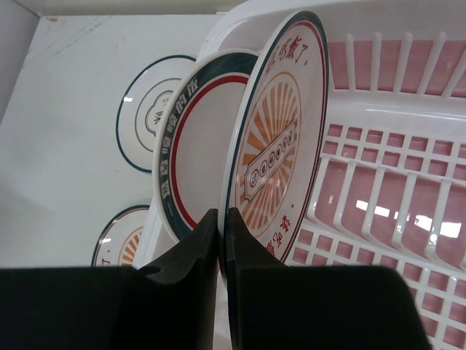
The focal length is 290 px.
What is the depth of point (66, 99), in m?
0.548
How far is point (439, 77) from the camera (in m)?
0.233
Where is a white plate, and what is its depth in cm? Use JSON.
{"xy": [199, 116], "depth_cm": 22.1}
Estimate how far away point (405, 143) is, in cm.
28.1
